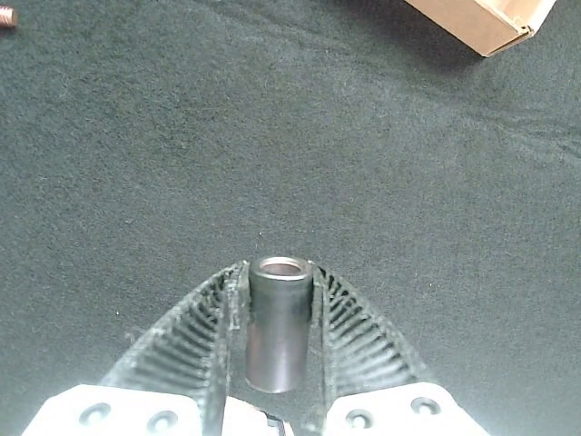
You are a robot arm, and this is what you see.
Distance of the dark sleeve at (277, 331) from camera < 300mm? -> Yes
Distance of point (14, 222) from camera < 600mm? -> Yes
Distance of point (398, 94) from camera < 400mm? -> Yes
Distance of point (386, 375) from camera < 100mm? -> Yes
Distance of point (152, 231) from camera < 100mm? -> No
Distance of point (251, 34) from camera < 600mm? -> Yes
